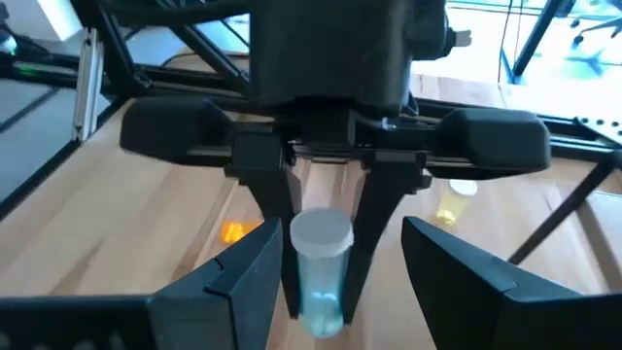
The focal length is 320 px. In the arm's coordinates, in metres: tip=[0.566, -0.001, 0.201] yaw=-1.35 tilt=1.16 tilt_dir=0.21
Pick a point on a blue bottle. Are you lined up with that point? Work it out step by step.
Blue bottle: at (321, 262)
Going straight down, the gripper lands at: (336, 291)
Error right in the image ≈ -0.007 m
Error up in the image ≈ 0.005 m
Image right, in the arm's axes = (cos(yaw), sin(yaw)) = (cos(-1.35), sin(-1.35)) = (0.219, -0.976)
Image up, in the arm's axes = (-sin(yaw), cos(yaw)) = (0.976, 0.219)
Move = error right × image right + error up × image up = -0.007 × (0.219, -0.976) + 0.005 × (0.976, 0.219) = (0.003, 0.008) m
Goal = tip + move = (0.566, -0.001) + (0.003, 0.008) = (0.569, 0.007) m
Length of the move = √(0.003² + 0.008²) = 0.009 m
Lined up (within 0.02 m)? 0.009 < 0.02, so yes
